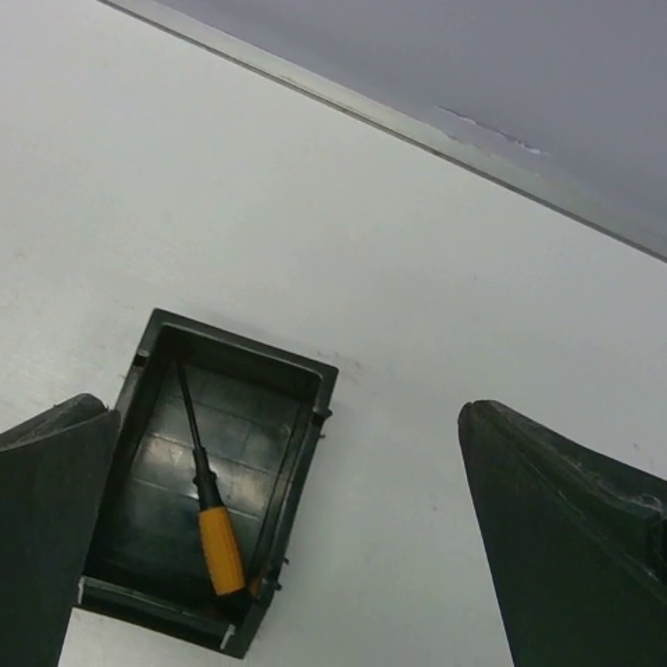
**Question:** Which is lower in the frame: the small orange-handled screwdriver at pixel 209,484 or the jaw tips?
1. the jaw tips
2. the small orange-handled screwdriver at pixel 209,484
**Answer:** 2. the small orange-handled screwdriver at pixel 209,484

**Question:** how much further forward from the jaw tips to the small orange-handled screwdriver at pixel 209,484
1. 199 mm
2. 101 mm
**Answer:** 2. 101 mm

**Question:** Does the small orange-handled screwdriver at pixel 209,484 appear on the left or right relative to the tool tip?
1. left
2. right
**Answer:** 1. left

